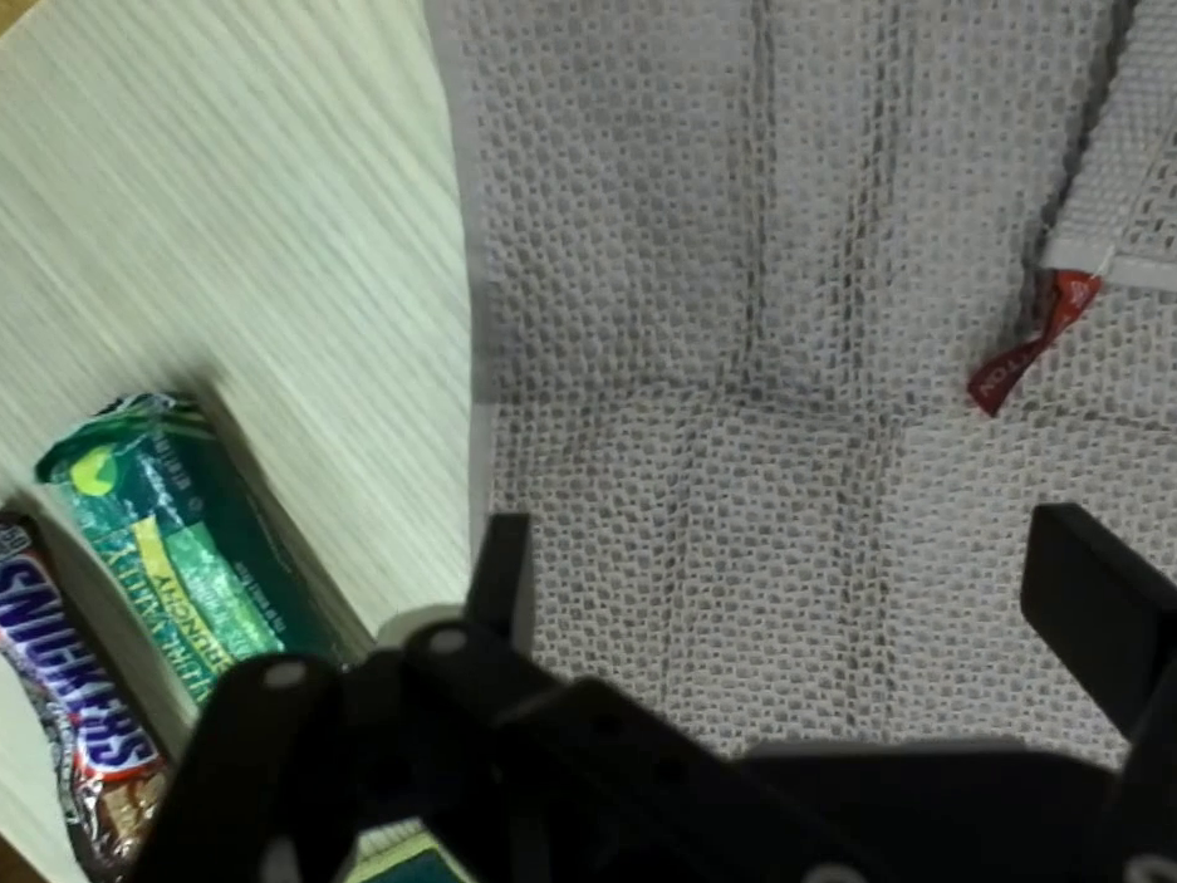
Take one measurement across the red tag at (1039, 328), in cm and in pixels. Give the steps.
Physical span ≈ 3.9 cm
Opposite edges: (979, 405), (1084, 273)
Span in the image = √((1084 - 979)² + (405 - 273)²) = 169 px
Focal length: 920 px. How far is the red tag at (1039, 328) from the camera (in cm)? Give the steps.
Depth = focal length × physical span / span in the image = 920 × 3.9 / 169 = 21.2 cm
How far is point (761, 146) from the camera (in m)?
0.221
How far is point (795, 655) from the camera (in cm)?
26.6
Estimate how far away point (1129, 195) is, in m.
0.217
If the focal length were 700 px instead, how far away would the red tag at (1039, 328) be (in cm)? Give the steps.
Depth = focal length × physical span / span in the image = 700 × 3.9 / 169 = 16.2 cm
